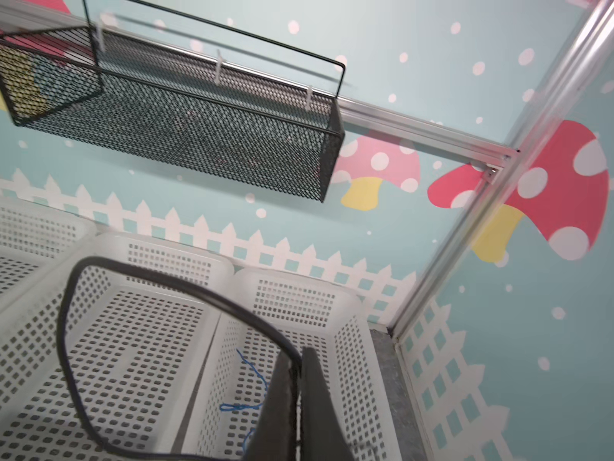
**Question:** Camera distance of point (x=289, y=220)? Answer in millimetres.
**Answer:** 534 millimetres

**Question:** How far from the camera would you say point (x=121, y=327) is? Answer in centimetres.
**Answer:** 45.6 centimetres

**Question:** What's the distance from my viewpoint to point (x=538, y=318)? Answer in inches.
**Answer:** 14.6 inches

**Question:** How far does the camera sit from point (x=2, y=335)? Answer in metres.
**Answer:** 0.321 metres

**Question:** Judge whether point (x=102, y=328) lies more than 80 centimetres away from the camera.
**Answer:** no

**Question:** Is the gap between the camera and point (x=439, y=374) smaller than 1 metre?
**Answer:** yes

